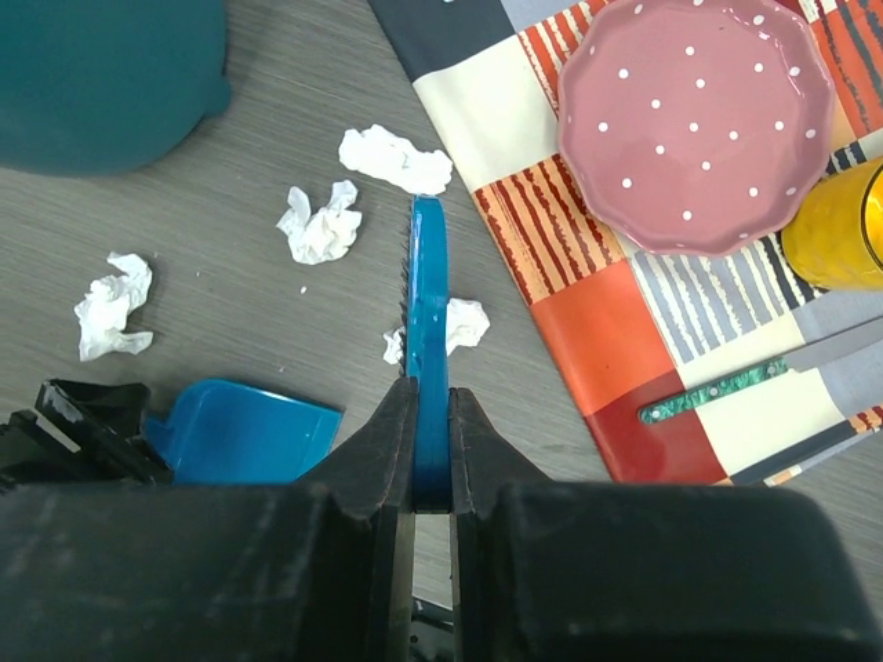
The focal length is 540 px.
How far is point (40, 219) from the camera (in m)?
0.400
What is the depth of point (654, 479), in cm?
40.3
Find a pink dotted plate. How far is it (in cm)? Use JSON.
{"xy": [697, 102], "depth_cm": 38.6}
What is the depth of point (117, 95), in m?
0.288
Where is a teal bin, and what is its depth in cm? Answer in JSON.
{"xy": [108, 82], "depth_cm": 27.5}
